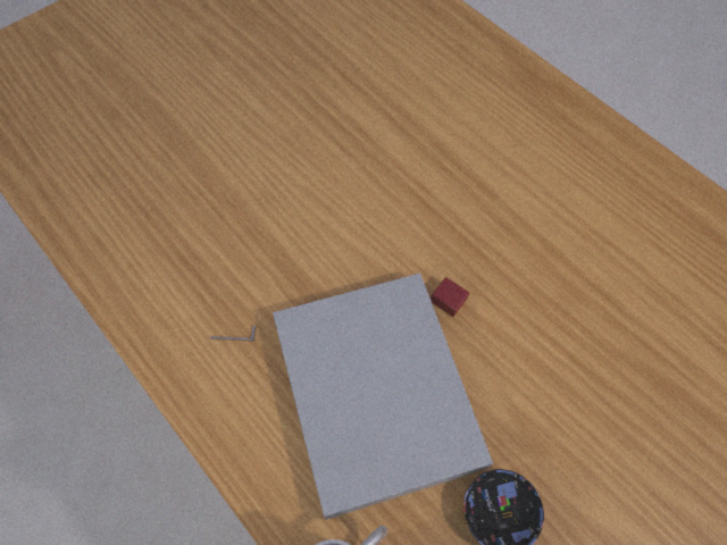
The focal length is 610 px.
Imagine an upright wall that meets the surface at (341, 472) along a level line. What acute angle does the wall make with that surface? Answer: 90 degrees.
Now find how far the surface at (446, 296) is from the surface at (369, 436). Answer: 0.20 m.
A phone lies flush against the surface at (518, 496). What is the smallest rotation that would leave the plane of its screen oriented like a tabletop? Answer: 38 degrees.
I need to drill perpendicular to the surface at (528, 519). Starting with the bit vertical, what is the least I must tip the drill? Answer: 42 degrees.
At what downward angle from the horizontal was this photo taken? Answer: 63 degrees.
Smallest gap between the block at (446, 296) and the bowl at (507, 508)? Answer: 0.19 m.
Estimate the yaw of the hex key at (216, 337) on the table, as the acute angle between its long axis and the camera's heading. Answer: 88 degrees.
